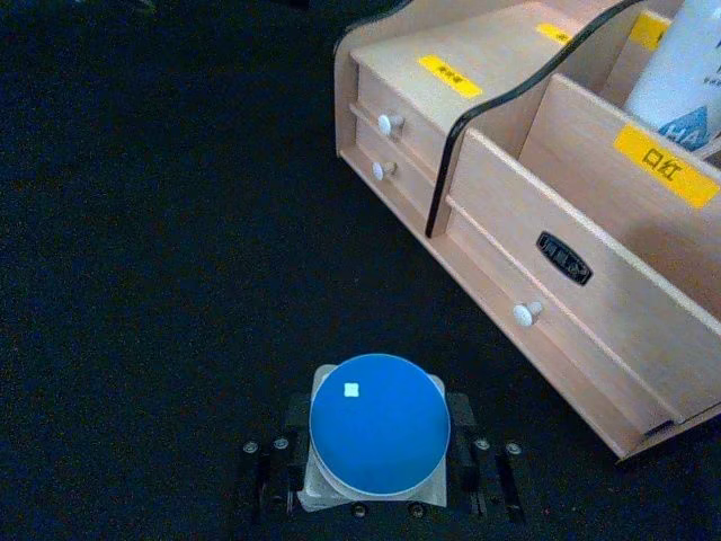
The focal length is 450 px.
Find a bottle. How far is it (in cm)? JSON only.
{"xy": [674, 98], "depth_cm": 19.8}
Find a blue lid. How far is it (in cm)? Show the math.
Pixel: (379, 411)
Edges: (329, 374), (430, 474)
Apparent size = sqrt((430 - 329)^2 + (474 - 374)^2) = 142 px
Real size ≈ 4.7 cm
Distance from the camera = focal length * real size / apparent size = 450 * 4.7 / 142 = 14.9 cm
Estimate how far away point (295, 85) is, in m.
0.406
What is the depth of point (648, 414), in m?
0.204
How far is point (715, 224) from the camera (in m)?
0.196
